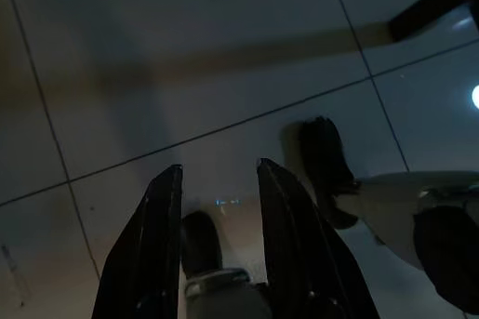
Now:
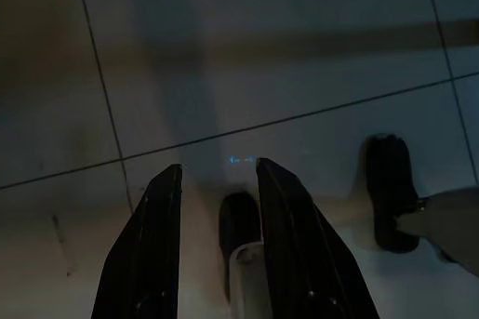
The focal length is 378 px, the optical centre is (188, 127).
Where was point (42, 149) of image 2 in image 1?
out of view
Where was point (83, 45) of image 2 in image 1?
[25, 75]
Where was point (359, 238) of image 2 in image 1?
hidden
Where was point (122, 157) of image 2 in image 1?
[69, 179]
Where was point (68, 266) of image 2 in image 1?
[21, 295]
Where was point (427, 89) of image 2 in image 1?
[350, 88]
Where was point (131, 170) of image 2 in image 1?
[80, 191]
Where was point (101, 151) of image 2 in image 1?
[49, 175]
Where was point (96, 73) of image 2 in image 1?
[39, 101]
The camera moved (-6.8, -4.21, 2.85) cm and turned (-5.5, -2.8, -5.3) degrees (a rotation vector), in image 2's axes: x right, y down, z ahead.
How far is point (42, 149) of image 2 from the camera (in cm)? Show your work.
In image 1: out of view, so can't triangulate
Estimated depth ~ 65.6 cm
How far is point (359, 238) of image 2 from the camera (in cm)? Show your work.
In image 1: hidden, so can't triangulate
Estimated depth ~ 63.8 cm
